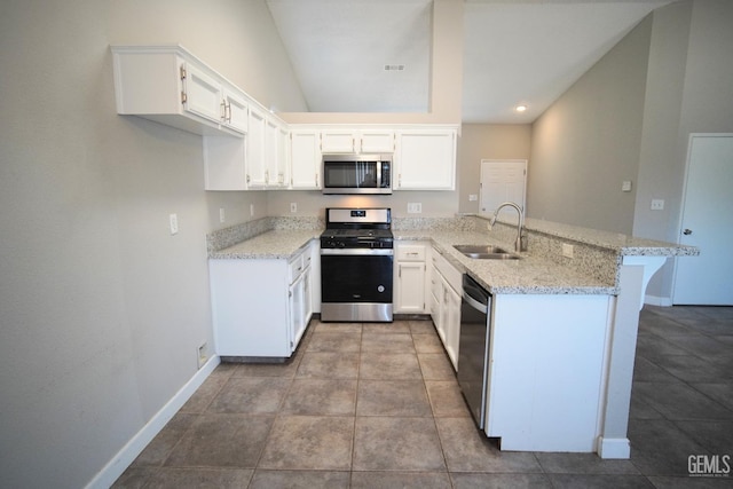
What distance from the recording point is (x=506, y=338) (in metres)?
1.69

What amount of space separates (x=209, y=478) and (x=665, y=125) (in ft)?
17.4

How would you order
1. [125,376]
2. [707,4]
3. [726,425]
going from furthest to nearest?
[707,4] > [726,425] > [125,376]

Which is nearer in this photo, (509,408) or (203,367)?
(509,408)

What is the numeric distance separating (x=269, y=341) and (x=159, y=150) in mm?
1511

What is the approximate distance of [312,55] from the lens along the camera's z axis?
474 cm

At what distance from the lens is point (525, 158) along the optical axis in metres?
7.16

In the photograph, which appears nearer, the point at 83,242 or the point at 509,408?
the point at 83,242

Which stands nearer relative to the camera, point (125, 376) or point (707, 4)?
point (125, 376)

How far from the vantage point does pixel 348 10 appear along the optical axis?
12.2 ft

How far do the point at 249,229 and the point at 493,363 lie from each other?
2.44 m

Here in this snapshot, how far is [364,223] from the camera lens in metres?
3.82

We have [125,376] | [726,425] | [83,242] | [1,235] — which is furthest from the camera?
[726,425]

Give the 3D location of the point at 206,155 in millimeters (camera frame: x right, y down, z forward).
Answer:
(-1121, -627, 2385)

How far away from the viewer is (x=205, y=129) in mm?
2092

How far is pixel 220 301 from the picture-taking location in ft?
8.34

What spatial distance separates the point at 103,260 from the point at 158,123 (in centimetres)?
82

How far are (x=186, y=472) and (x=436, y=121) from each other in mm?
3487

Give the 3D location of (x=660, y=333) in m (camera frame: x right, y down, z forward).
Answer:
(2.81, 0.85, 3.25)

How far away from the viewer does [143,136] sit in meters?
1.75

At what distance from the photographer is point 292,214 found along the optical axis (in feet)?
13.0

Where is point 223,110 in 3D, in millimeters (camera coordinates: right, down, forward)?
(-840, -789, 2002)

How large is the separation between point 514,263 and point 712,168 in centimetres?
356
